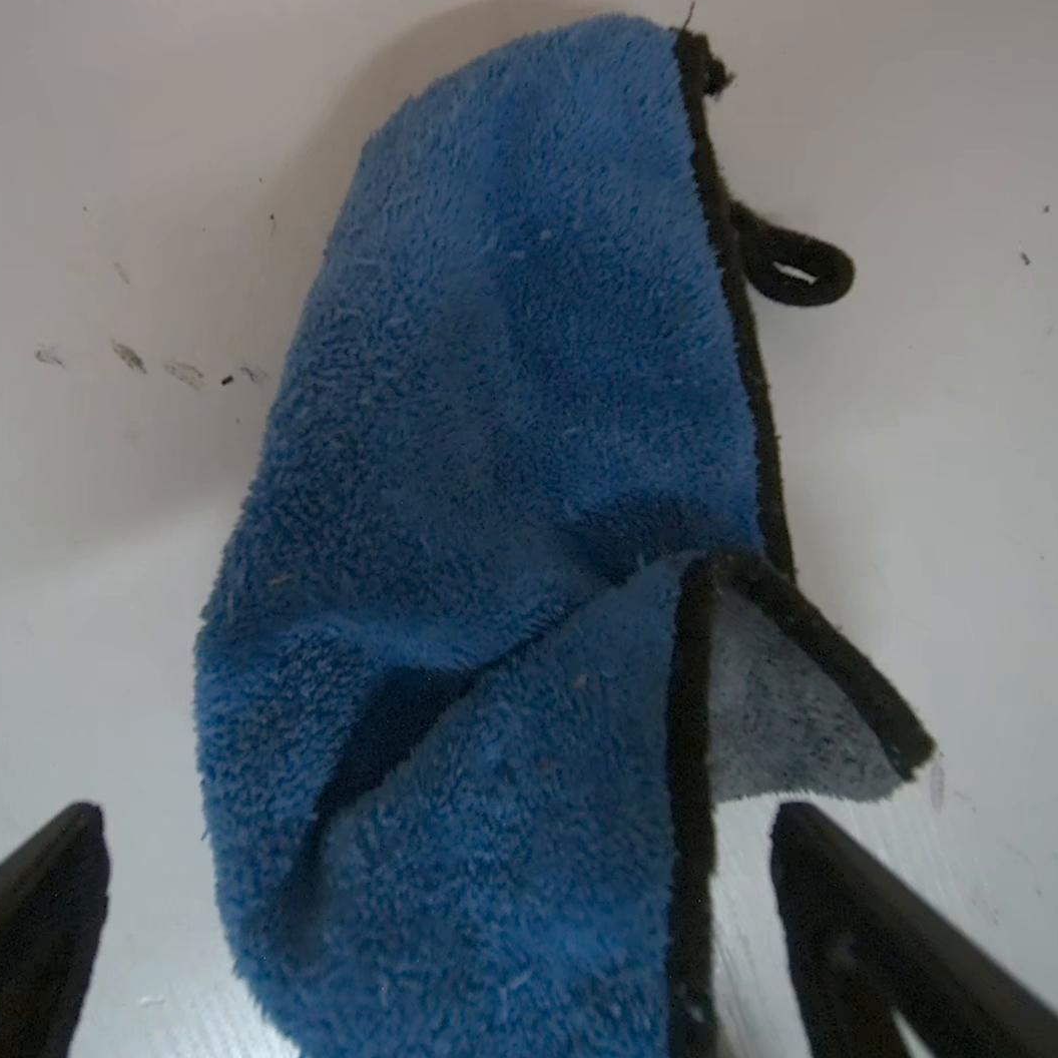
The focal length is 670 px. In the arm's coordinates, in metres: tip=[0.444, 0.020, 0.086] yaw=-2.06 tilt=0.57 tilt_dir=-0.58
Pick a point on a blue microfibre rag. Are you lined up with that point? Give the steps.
Blue microfibre rag: pixel (515, 645)
Spot straight below the gripper: (429, 785)
Offset right in the image ~ 0.017 m
Offset up in the image ~ 0.021 m
Image right, in the arm's axes = (cos(yaw), sin(yaw)) = (cos(-2.06), sin(-2.06)) = (-0.470, -0.883)
Image up, in the arm's axes = (-sin(yaw), cos(yaw)) = (0.883, -0.470)
Move = offset right * image right + offset up * image up = 0.017 * (-0.470, -0.883) + 0.021 * (0.883, -0.470) = (0.011, -0.025) m
Target = tip + move = (0.444, 0.020) + (0.011, -0.025) = (0.455, -0.005) m
Length of the move = sqrt(0.011**2 + (-0.025)**2) = 0.027 m
Lined up (within 0.02 m)? 0.027 >= 0.02, so no
